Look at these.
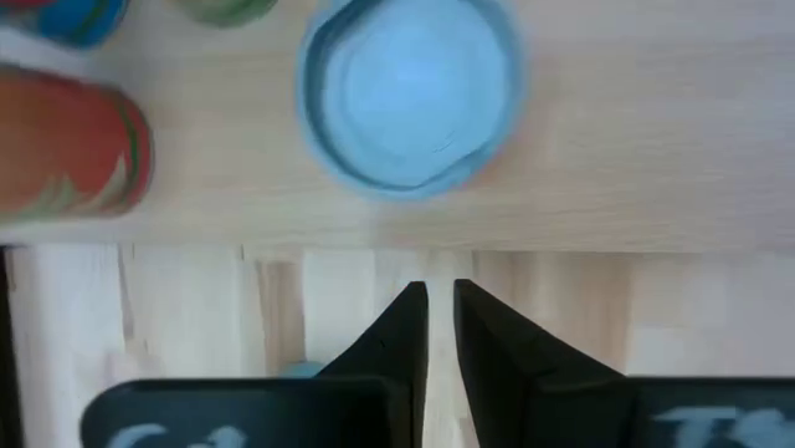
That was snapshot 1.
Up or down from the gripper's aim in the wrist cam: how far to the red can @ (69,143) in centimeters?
3 up
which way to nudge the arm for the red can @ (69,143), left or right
left
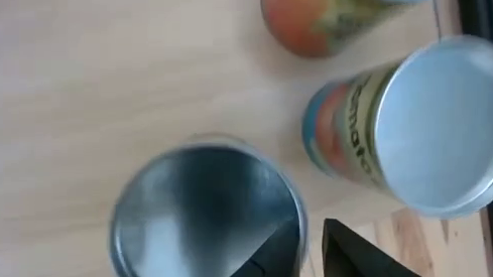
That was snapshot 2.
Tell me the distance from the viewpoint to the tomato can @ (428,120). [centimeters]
12
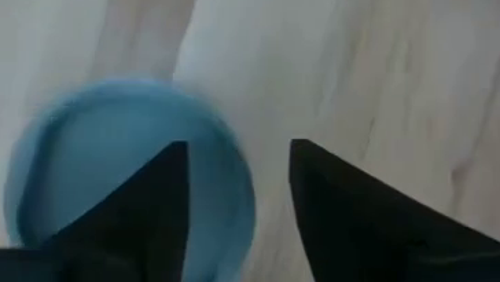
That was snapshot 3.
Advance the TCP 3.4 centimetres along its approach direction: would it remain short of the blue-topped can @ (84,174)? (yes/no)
No.
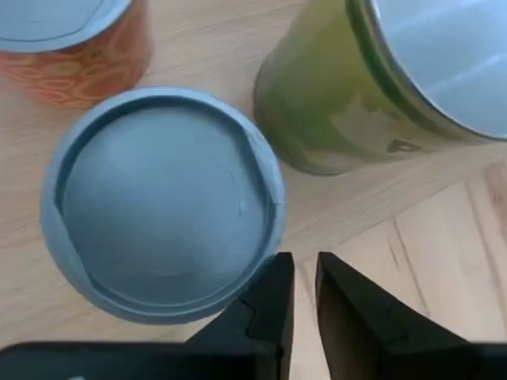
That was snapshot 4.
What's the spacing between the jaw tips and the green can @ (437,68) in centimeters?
6
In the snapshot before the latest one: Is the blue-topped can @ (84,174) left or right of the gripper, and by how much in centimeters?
4 to the left
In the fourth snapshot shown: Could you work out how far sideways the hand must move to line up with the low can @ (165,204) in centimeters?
4 to the left
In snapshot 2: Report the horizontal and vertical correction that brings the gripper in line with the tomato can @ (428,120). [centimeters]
4 to the right, then 3 up
